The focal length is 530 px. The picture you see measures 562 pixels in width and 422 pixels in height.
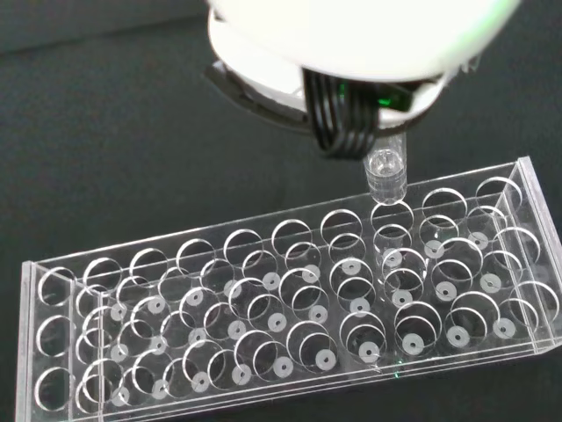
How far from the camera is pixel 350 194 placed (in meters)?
0.327

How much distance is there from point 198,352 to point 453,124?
0.204 metres

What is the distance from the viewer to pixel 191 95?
0.376 metres

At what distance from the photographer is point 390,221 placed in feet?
0.999

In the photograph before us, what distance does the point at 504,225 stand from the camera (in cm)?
28.3

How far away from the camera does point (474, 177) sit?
0.842 feet

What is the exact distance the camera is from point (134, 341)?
311 mm

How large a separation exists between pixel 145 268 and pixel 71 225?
0.255 ft

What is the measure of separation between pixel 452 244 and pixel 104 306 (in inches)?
8.00

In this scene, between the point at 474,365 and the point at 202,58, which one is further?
the point at 202,58

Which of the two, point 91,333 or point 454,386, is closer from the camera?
point 454,386

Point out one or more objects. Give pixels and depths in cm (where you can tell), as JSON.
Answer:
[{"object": "tube", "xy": [386, 174]}, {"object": "rack", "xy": [263, 308], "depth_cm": 30.5}]

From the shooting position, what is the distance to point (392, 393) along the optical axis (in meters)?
0.281

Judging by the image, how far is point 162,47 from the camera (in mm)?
396

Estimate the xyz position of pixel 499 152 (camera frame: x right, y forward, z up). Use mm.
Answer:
(127, 319, 35)

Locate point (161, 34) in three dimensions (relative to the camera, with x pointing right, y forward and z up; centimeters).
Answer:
(-9.1, 40.1, 13.1)

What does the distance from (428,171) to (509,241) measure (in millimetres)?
65

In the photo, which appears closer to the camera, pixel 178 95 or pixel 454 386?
pixel 454 386
